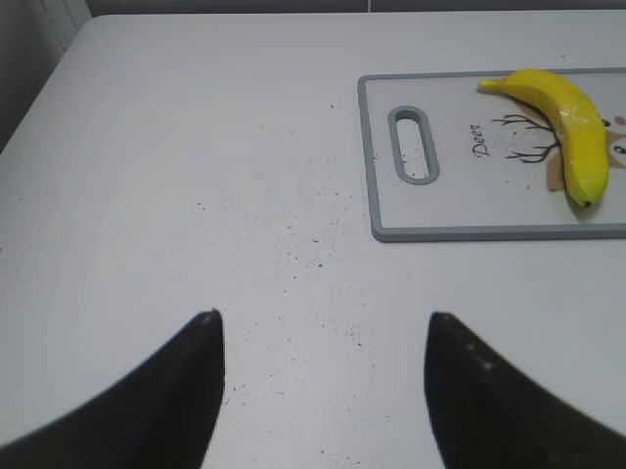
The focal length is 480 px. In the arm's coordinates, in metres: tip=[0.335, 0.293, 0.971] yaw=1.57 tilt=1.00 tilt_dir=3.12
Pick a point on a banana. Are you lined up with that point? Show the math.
Banana: pixel (568, 107)
Going straight down, the gripper lands: below the picture
Offset right in the picture ≈ 0.235 m
Offset up in the picture ≈ 0.306 m
Picture right, in the arm's axes = (cos(yaw), sin(yaw)) = (cos(1.57), sin(1.57)) = (0.001, 1.000)
Picture up, in the arm's axes = (-sin(yaw), cos(yaw)) = (-1.000, 0.001)
Move = offset right × picture right + offset up × picture up = 0.235 × (0.001, 1.000) + 0.306 × (-1.000, 0.001) = (-0.306, 0.235) m
Goal = tip + move = (0.335, 0.293) + (-0.306, 0.235) = (0.029, 0.528) m
Distance to move = √((-0.306)² + 0.235²) = 0.386 m
Lined up (within 0.02 m)? 0.386 ≥ 0.02, so no
